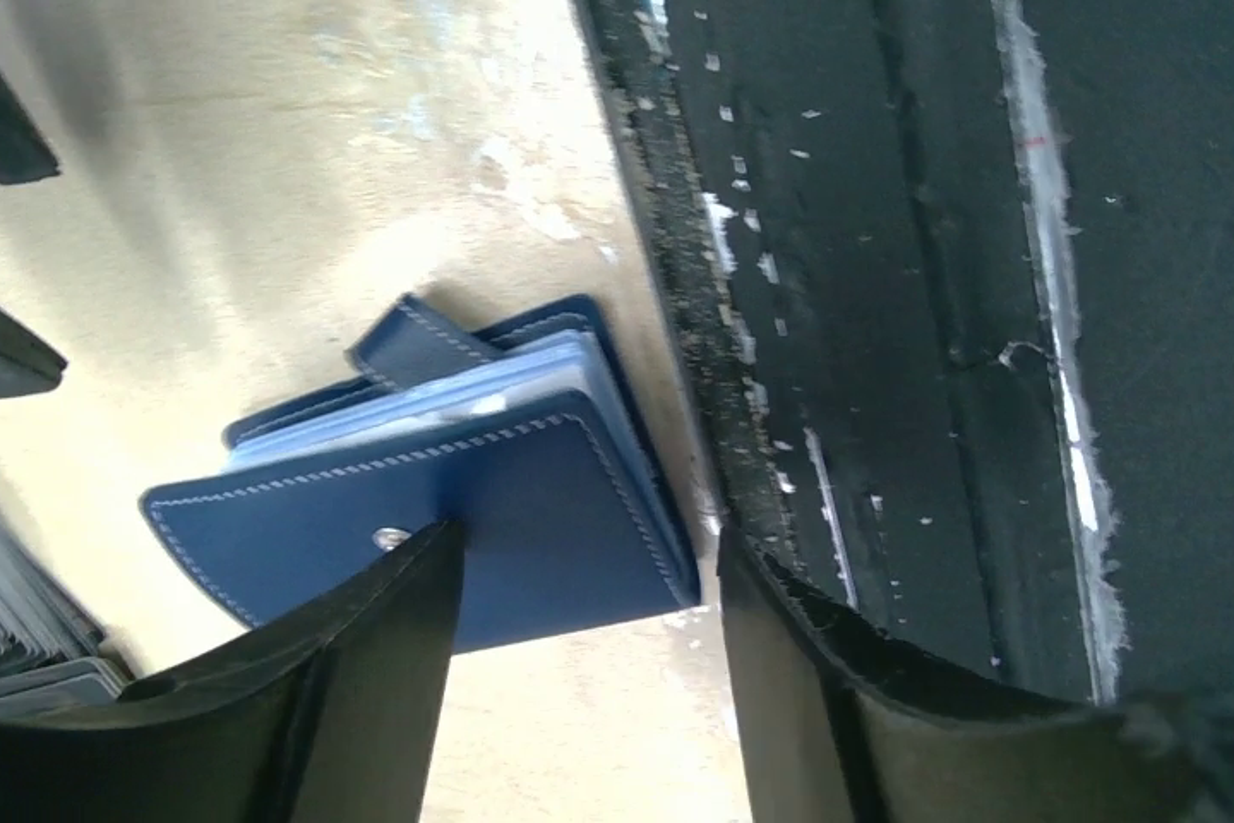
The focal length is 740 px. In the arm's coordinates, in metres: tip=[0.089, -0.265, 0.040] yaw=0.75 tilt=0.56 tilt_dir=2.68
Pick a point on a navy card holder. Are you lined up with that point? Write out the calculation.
Navy card holder: at (480, 432)
Spot straight below the gripper: (587, 538)
Error right in the picture: about -0.016 m
Error up in the picture: about 0.026 m
Picture right, in the arm's axes = (cos(yaw), sin(yaw)) = (cos(0.75), sin(0.75)) = (0.732, 0.682)
Picture up, in the arm's axes = (-sin(yaw), cos(yaw)) = (-0.682, 0.732)
Move = error right * picture right + error up * picture up = -0.016 * (0.732, 0.682) + 0.026 * (-0.682, 0.732) = (-0.029, 0.008) m
Target = tip + move = (0.089, -0.265) + (-0.029, 0.008) = (0.060, -0.257) m
Length of the move = sqrt((-0.029)^2 + 0.008^2) = 0.030 m
Lined up (within 0.02 m)? 0.030 >= 0.02, so no
